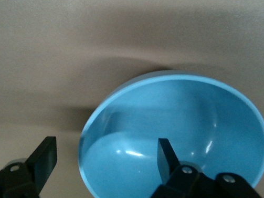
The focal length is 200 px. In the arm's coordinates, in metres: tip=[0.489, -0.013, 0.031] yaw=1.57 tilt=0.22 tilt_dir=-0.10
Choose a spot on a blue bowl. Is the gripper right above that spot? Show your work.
Blue bowl: pixel (186, 114)
Where the gripper would land: (108, 134)
Offset right in the image ~ 0.072 m
Offset up in the image ~ 0.016 m
Image right, in the arm's axes = (cos(yaw), sin(yaw)) = (cos(1.57), sin(1.57)) = (0.001, 1.000)
Image up, in the arm's axes = (-sin(yaw), cos(yaw)) = (-1.000, 0.001)
Move = offset right * image right + offset up * image up = 0.072 * (0.001, 1.000) + 0.016 * (-1.000, 0.001) = (-0.016, 0.072) m
Target = tip + move = (0.489, -0.013) + (-0.016, 0.072) = (0.473, 0.059) m
Length of the move = sqrt((-0.016)**2 + 0.072**2) = 0.074 m
Lined up (within 0.02 m)? 0.074 >= 0.02, so no
